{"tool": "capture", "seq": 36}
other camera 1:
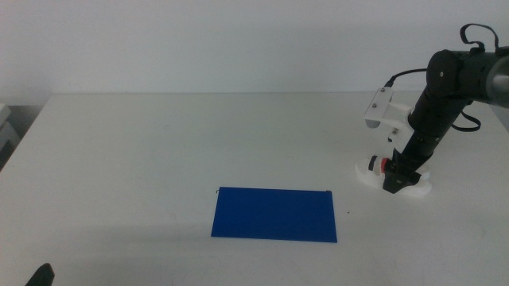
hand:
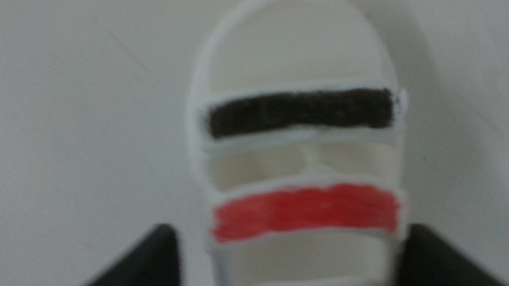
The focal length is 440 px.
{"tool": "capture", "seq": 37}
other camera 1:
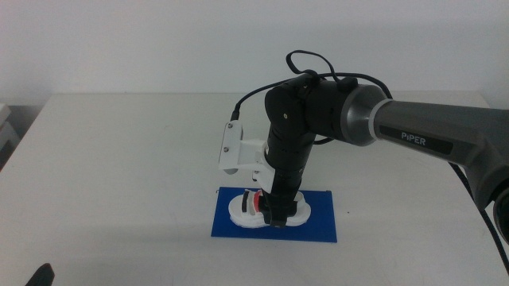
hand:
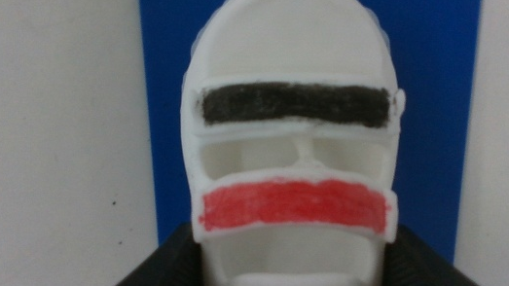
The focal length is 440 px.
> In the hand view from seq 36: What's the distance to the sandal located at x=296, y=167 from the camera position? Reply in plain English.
Its depth is about 0.088 m.
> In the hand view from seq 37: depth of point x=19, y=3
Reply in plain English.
Roughly 0.122 m from the viewpoint.
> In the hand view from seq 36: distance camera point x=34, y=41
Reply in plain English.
That's 0.117 m.
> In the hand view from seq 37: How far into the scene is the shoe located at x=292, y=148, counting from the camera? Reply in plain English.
Its depth is about 0.092 m.
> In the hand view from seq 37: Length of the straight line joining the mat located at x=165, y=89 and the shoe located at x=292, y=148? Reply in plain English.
roughly 0.053 m
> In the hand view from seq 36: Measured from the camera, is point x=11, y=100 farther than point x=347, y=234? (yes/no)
yes
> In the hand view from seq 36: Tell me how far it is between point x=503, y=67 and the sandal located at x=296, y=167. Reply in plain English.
That's roughly 0.072 m.
